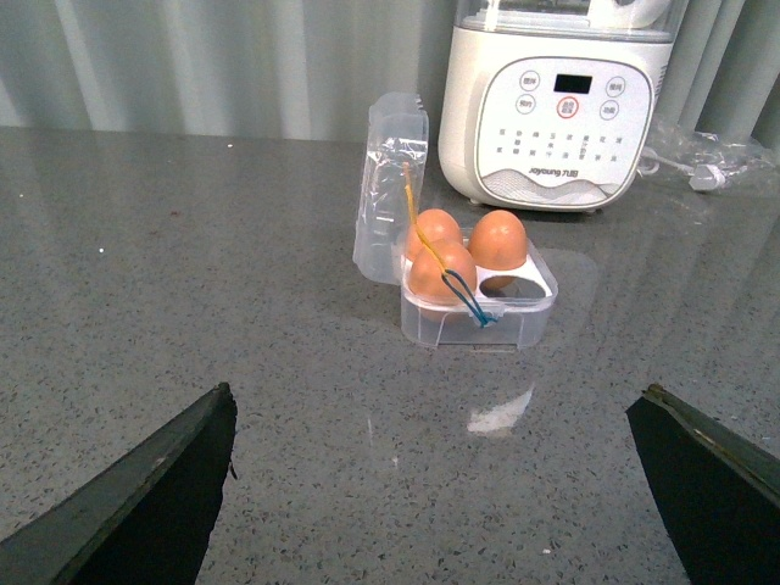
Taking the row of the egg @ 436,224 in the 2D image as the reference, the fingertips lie below it.
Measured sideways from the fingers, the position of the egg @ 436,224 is 2 cm right.
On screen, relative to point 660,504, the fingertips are higher.
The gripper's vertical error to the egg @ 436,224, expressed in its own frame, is 5 cm down.
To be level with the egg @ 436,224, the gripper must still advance 23 cm.
